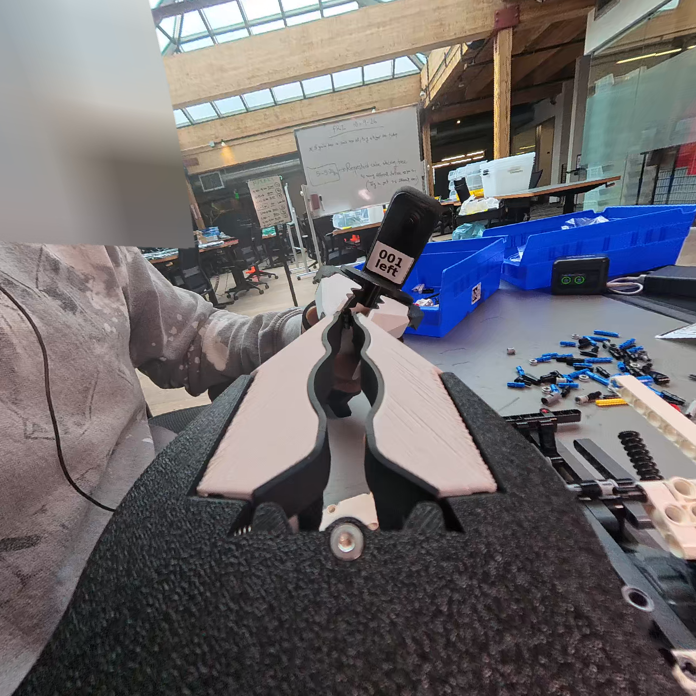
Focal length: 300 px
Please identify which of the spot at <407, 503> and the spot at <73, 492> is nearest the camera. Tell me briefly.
That's the spot at <407, 503>.
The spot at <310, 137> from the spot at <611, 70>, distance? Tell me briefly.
Around 508.8 cm.
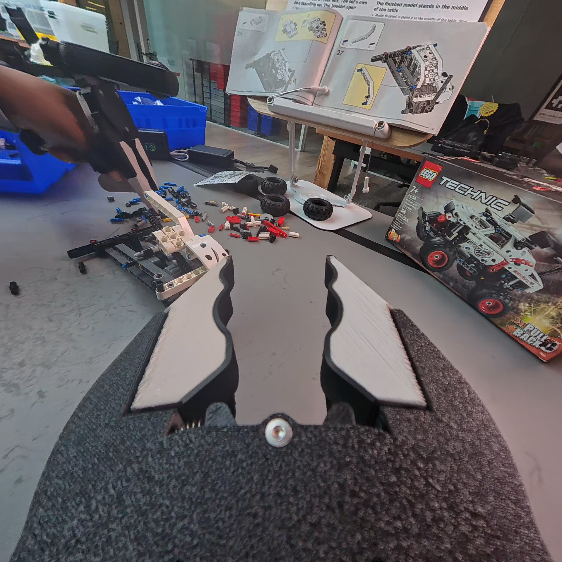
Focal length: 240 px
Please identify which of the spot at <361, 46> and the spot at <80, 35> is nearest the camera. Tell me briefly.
That's the spot at <361, 46>.
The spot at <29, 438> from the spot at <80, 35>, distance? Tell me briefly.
Around 493.5 cm.
